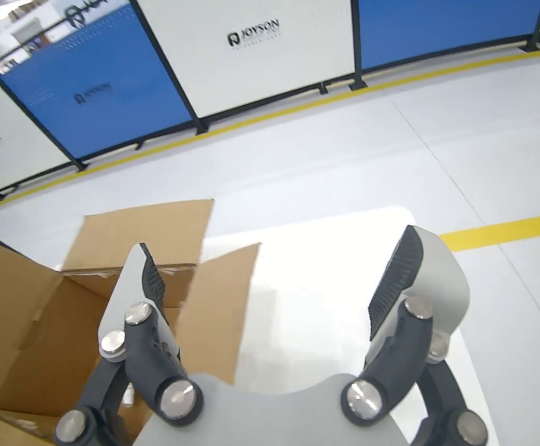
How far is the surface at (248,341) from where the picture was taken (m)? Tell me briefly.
0.44 metres from the camera.
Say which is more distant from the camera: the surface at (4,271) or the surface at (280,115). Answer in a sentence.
The more distant is the surface at (280,115).
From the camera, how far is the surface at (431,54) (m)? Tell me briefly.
Looks like 1.97 metres.
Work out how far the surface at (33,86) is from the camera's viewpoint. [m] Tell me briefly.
Approximately 2.08 metres.
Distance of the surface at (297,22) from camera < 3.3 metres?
yes
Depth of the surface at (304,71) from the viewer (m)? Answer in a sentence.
It's 2.08 metres away.
